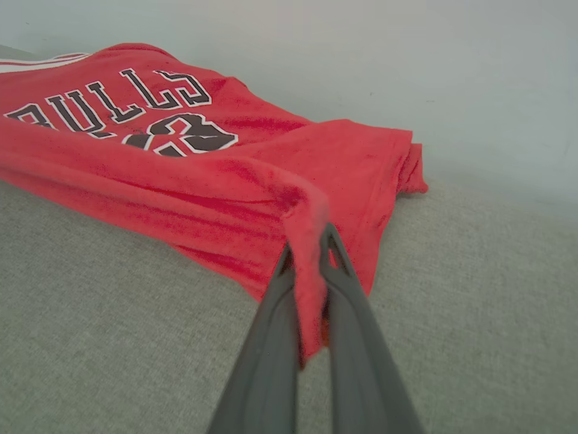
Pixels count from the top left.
Operator: What is the distance between the camera and the spot at (14, 231)? Use m. Return JSON.
Robot: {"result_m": 0.197}
Operator: Which is farther away in this picture, the spot at (146, 389) or the spot at (14, 291)? Return JSON.
Robot: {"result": "spot at (14, 291)"}
Operator: how far away is the spot at (300, 141) from the camera in this shot
Use m. Return JSON.
Robot: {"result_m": 0.226}
Operator: Camera-to-spot at (421, 91) range? Use m. Return JSON.
Robot: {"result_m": 0.332}
